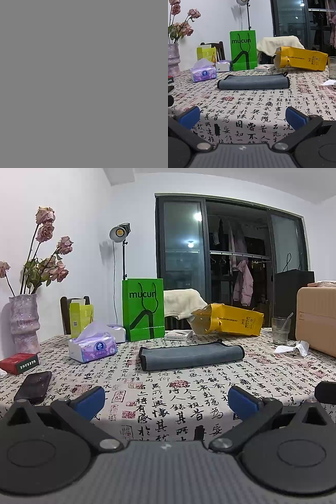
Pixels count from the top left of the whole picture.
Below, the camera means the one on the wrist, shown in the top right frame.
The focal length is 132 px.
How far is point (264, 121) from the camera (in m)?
0.306
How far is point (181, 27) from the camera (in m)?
0.837
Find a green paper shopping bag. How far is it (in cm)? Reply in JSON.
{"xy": [243, 50], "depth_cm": 88.6}
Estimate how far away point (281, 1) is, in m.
2.113
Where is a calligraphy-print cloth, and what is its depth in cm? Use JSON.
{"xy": [260, 108], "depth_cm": 37.2}
